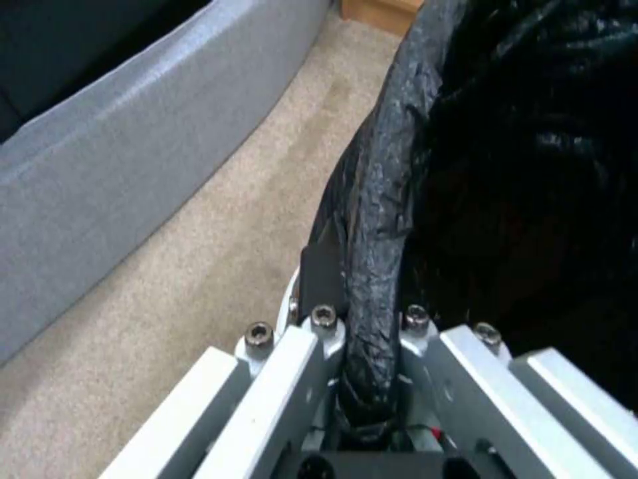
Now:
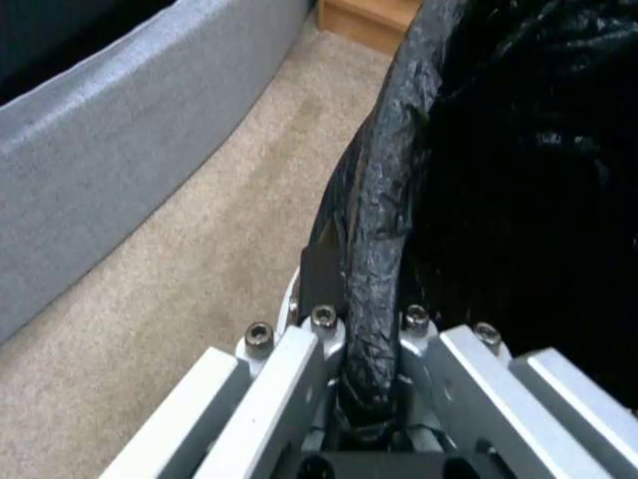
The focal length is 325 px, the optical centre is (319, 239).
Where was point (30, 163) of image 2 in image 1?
[116, 131]
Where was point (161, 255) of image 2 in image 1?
[214, 219]
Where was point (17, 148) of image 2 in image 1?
[109, 117]
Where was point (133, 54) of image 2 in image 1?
[196, 36]
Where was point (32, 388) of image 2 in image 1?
[115, 330]
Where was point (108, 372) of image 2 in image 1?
[178, 316]
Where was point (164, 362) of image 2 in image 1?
[226, 308]
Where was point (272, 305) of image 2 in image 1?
hidden
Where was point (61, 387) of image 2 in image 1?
[139, 329]
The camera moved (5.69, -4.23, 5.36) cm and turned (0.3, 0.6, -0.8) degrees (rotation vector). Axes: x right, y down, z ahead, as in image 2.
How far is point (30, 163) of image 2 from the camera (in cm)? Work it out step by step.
Same point in image 1: (116, 131)
Lens distortion: small, but non-square pixels can throw off triangulation
Depth ≈ 34.8 cm
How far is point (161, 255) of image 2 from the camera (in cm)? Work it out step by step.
Same point in image 1: (214, 219)
Lens distortion: small
With the camera's turn undone = (214, 219) rotated by (-0.3, -0.6, 0.8) degrees = (211, 219)
Parallax in x = 211 - 161 = 50 px
Pixels from centre = 211 - 319 = -108 px
Depth = (focal length · move right - pixels from centre · move ahead) / parallax = (325 · 5.69 - (-108) · 5.36) / 50 = (1849.25 - (-578.88)) / 50 = 2428.13 / 50 = 48.6 cm
